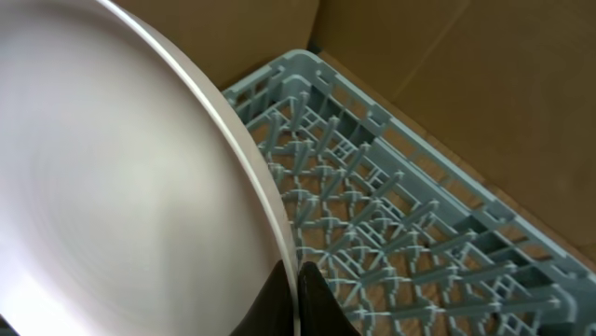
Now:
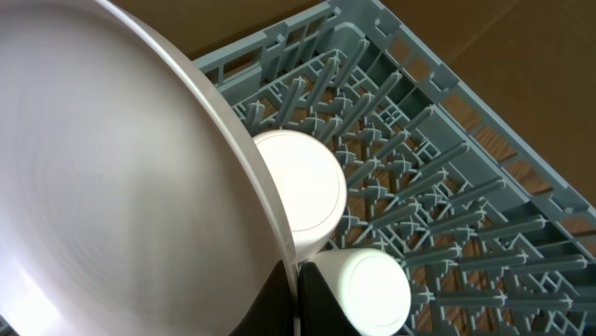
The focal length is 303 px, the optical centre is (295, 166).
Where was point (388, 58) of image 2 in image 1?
[333, 101]
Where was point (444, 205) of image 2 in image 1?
[396, 226]
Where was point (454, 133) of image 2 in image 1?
[397, 160]
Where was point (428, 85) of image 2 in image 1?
[368, 122]
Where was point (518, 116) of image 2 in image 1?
[462, 135]
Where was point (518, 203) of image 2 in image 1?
[461, 217]
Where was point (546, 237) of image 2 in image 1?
[491, 245]
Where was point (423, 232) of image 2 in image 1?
[376, 253]
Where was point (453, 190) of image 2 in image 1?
[406, 211]
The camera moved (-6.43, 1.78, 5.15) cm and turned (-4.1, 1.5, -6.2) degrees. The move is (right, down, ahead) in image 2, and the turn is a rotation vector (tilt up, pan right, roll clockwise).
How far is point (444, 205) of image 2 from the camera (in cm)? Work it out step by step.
Match in image 1: (396, 226)
Lens distortion: small
With the camera's turn undone = (396, 226) rotated by (4.1, -1.5, 6.2) degrees = (380, 213)
Parallax in x = 380 − 444 = -64 px
Pixels from centre = 380 − 295 = 85 px
Depth = (focal length × move right − pixels from centre × move ahead) / parallax = (303 × (-6.43) − 85 × 5.15) / (-64) = (-1948.29 − 437.75) / (-64) = -2386.04 / (-64) = 37.3 cm
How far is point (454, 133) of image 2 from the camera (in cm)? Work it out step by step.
Match in image 1: (397, 160)
Lens distortion: small
With the camera's turn undone = (397, 160) rotated by (4.1, -1.5, 6.2) degrees = (390, 149)
Parallax in x = 390 − 454 = -64 px
Pixels from centre = 390 − 295 = 95 px
Depth = (focal length × move right − pixels from centre × move ahead) / parallax = (303 × (-6.43) − 95 × 5.15) / (-64) = (-1948.29 − 489.25) / (-64) = -2437.54 / (-64) = 38.1 cm
